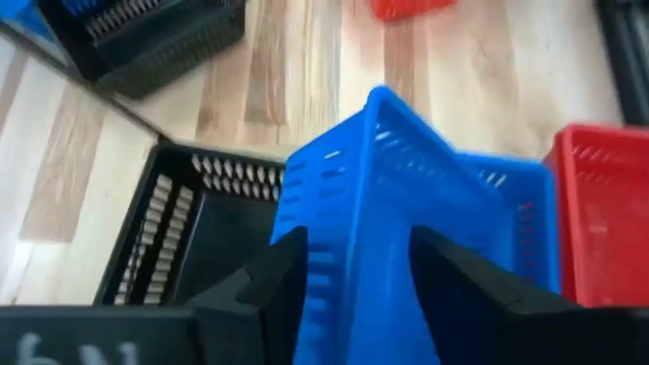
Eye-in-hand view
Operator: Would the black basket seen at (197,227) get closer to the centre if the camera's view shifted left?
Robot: yes
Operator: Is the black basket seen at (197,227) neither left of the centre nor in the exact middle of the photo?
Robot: no
